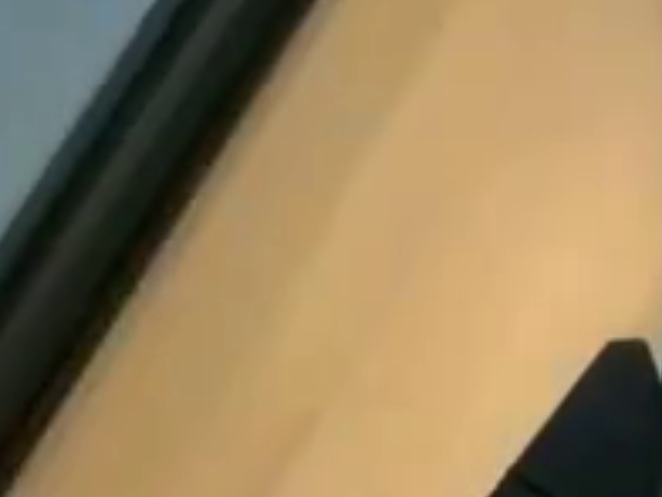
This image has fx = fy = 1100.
From this vantage point, how far off is the spot at (119, 262)?
(a) 245 mm
(b) 137 mm
Answer: a
For this image, determine the depth of the spot at (582, 234).
(a) 107 mm
(b) 54 mm
(c) 27 mm
(d) 211 mm
Answer: d
Camera distance of the spot at (413, 282)?
(a) 104 mm
(b) 48 mm
(c) 223 mm
(d) 23 mm
Answer: c
Would the spot at (302, 184) be more than 100 mm from the camera in this shot?
(a) No
(b) Yes
Answer: b
What's the camera depth reading for the spot at (494, 116)?
(a) 409 mm
(b) 225 mm
(c) 1346 mm
(d) 742 mm
Answer: b
